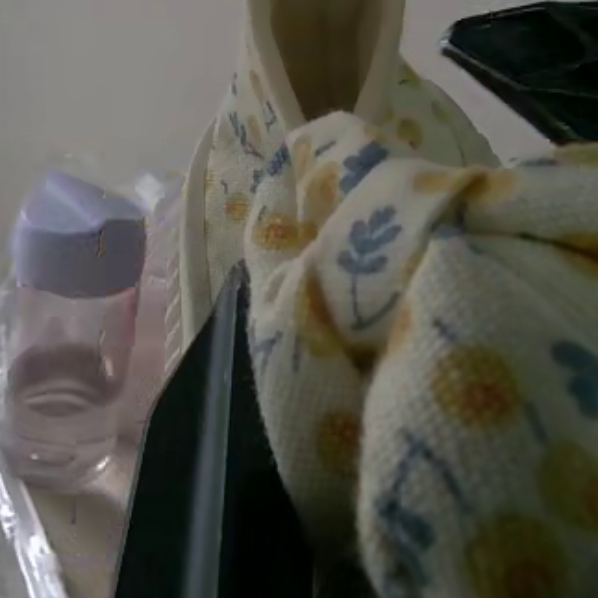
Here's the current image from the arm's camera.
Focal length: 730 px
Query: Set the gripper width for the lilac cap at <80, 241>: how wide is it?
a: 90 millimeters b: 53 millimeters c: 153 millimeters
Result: b
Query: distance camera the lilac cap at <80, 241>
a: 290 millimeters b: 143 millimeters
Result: a
